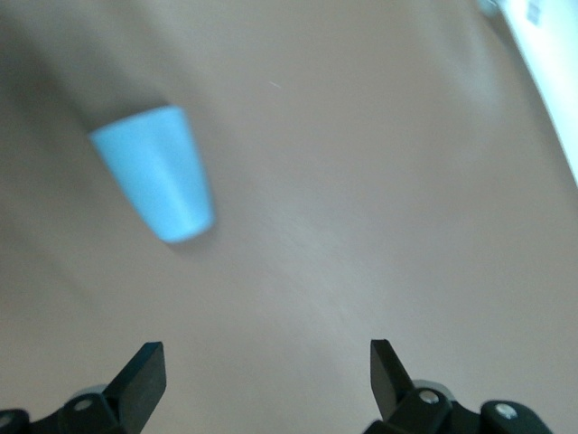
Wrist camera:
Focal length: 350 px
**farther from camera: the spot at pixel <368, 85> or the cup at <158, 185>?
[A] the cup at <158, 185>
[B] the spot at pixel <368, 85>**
[B]

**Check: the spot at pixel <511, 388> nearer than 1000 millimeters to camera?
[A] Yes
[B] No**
[A]

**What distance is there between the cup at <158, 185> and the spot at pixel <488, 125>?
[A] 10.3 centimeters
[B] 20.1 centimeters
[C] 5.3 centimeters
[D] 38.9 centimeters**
[D]

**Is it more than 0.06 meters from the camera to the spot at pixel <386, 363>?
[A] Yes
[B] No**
[A]

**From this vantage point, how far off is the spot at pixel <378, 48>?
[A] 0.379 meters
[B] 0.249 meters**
[A]

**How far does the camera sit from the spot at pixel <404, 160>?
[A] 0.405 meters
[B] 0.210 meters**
[A]

